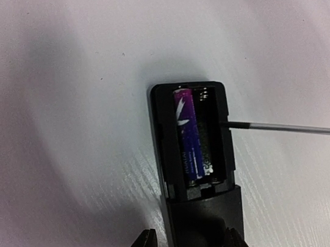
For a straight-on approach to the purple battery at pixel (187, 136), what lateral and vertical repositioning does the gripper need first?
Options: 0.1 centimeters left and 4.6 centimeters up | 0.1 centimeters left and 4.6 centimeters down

0.1 centimeters left and 4.6 centimeters up

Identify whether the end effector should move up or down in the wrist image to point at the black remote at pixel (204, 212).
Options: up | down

up

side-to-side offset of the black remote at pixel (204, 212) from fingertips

0.7 centimeters right

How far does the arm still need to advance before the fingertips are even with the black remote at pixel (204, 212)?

0.8 centimeters

